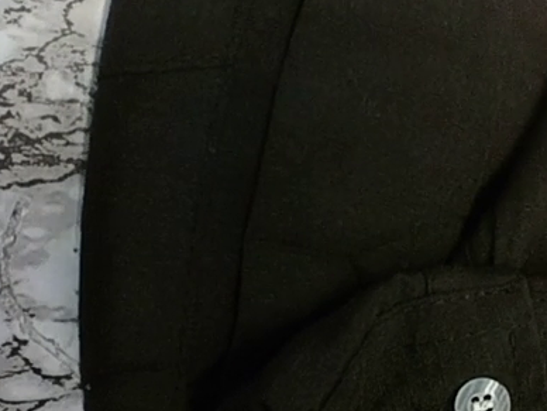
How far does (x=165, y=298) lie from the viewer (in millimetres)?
86

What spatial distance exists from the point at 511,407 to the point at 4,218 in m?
0.117

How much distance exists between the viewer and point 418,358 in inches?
3.82

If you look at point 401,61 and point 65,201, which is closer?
point 65,201

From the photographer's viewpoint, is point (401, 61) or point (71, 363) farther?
point (401, 61)

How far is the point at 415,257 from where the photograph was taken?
0.367 ft

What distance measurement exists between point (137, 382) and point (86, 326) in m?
0.014

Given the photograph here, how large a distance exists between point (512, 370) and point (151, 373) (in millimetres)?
83

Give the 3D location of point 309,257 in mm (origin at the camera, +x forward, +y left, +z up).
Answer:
(99, -8, -11)

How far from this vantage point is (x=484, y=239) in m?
0.117

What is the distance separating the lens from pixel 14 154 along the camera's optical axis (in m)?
0.075

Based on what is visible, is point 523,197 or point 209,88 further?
point 523,197

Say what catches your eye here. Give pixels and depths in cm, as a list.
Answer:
- shirt (396, 123): 10.5 cm
- white button (482, 406): 9.7 cm

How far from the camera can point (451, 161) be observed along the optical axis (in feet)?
0.371

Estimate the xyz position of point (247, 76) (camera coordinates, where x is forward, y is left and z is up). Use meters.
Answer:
(0.091, 0.005, 0.025)

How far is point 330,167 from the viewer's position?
100 mm

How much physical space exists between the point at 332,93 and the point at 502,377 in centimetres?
7.8

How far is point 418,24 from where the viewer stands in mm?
106
